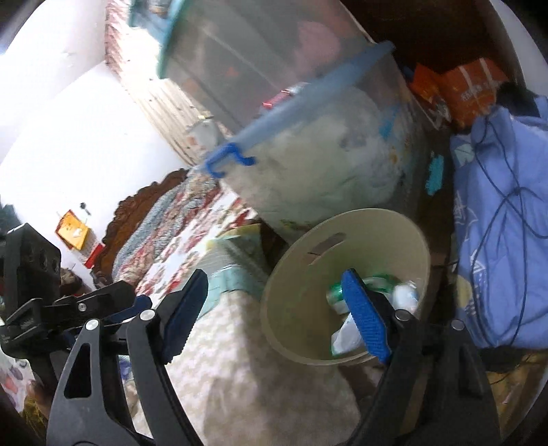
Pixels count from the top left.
depth to the surface at (324, 257):
336 millimetres
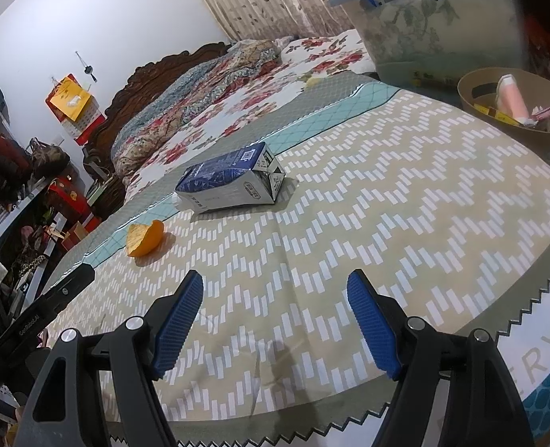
depth to the surface at (263, 257):
197 millimetres
